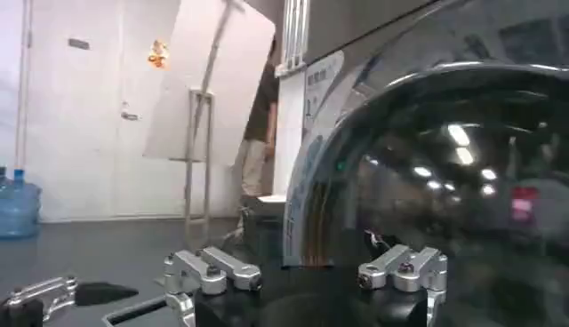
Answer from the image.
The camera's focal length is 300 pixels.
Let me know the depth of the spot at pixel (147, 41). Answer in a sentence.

The spot at pixel (147, 41) is at a depth of 309.5cm.

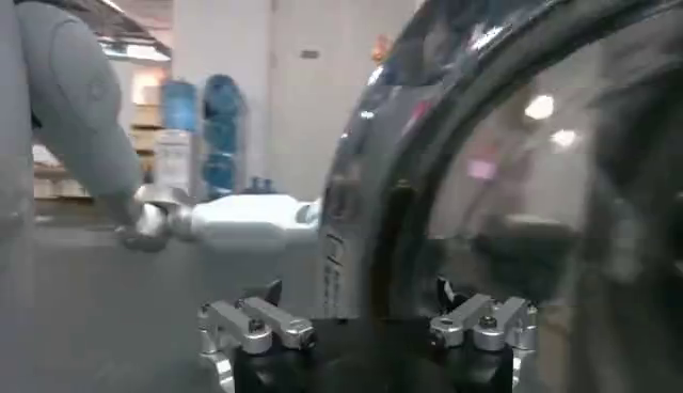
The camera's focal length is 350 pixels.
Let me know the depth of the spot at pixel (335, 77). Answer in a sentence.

The spot at pixel (335, 77) is at a depth of 339.9cm.

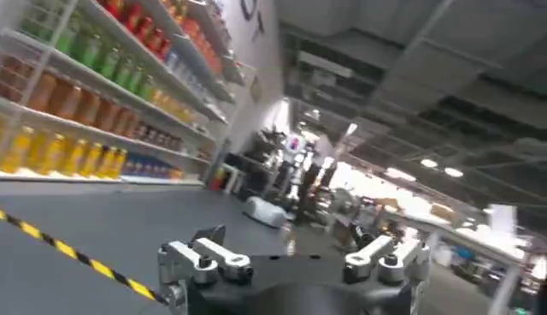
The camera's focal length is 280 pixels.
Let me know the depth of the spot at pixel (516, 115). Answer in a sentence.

The spot at pixel (516, 115) is at a depth of 413.1cm.

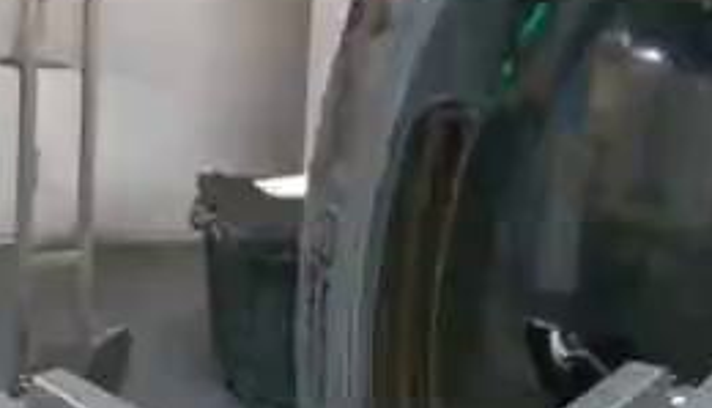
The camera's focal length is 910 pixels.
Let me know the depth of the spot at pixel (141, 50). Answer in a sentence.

The spot at pixel (141, 50) is at a depth of 161.4cm.

